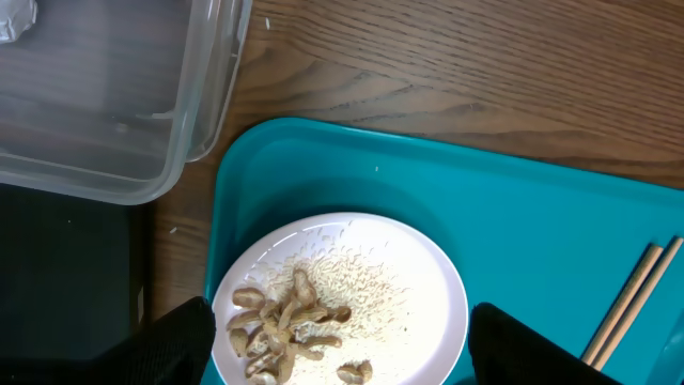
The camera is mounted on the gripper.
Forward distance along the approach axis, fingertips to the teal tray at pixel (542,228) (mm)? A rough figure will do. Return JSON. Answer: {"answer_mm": 156}
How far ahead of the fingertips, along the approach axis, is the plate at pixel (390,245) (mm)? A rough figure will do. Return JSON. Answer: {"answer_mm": 131}
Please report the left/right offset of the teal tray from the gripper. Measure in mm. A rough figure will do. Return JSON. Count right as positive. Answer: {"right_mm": 153}
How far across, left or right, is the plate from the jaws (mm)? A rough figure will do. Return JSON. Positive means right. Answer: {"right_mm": 33}
